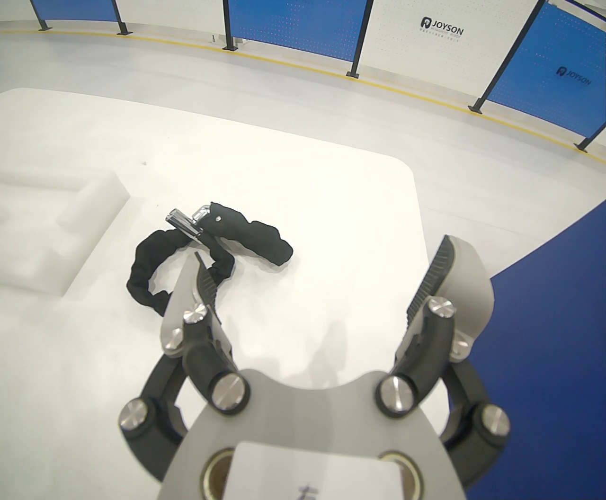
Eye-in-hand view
Tell me which of pixel [368, 73] and pixel [361, 294] sits nearer to the lens. Tell me briefly. -> Looks like pixel [361, 294].
Say which is more distant from the camera: pixel [106, 37] or pixel [124, 182]. Tell me briefly. -> The more distant is pixel [106, 37].
Not the pixel distance, the real one: how far is pixel [361, 294] from pixel [124, 182]? A rough figure will do. Tell me briefly. -> Best guess: 0.39 m.
Please tell me the depth of pixel [556, 190] as seen from the camera. A rough figure will do. Tell me briefly. -> 1.76 m.
Find the depth of pixel [385, 409]. A rough figure will do. Tell me briefly. -> Depth: 0.05 m.
